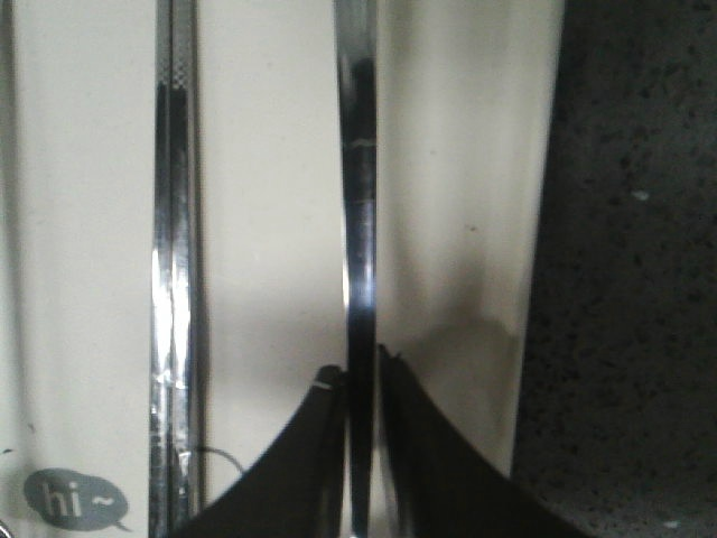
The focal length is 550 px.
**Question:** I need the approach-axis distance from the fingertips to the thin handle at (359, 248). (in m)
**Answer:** 0.015 m.

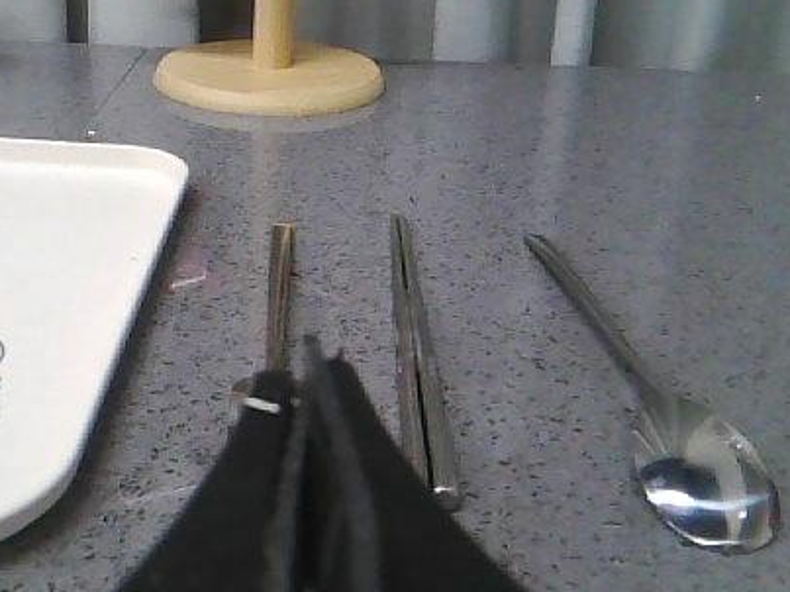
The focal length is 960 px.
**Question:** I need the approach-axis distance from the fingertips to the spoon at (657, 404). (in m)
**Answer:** 0.160 m.

